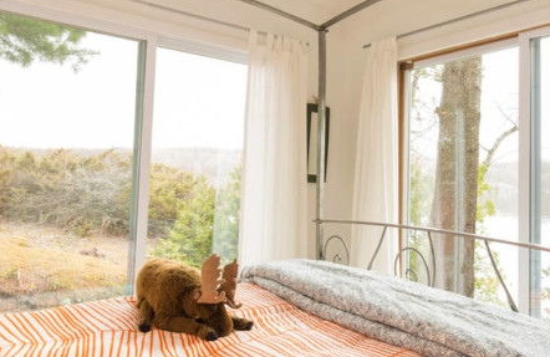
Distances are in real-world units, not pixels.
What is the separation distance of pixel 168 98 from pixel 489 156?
1.92m

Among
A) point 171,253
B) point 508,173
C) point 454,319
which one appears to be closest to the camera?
point 454,319

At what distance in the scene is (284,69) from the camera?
3089 millimetres

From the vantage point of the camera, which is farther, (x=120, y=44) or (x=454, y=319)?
(x=120, y=44)

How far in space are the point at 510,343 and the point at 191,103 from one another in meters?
2.38

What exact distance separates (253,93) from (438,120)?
120 cm

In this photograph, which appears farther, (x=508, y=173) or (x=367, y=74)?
(x=367, y=74)

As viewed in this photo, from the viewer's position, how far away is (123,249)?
2.71 m

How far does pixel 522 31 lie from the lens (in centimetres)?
228

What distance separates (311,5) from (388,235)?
1764 mm

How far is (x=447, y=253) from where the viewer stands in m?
2.69

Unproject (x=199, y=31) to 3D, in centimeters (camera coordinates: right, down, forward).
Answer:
(-44, -89, 290)

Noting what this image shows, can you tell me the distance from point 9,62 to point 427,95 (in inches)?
92.2

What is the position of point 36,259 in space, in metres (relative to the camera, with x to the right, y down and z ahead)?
(-1.20, 0.42, 2.49)

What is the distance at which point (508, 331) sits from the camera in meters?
1.17

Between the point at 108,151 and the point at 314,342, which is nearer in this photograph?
the point at 314,342

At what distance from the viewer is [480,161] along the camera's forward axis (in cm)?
254

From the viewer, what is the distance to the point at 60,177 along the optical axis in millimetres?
2546

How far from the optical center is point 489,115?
2.52m

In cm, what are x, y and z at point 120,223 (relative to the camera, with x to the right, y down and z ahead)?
(-86, 25, 270)

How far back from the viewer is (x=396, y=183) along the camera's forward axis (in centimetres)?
290

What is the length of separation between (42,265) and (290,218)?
1.43 metres

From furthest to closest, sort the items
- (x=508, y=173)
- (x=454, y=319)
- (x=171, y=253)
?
(x=171, y=253) > (x=508, y=173) > (x=454, y=319)
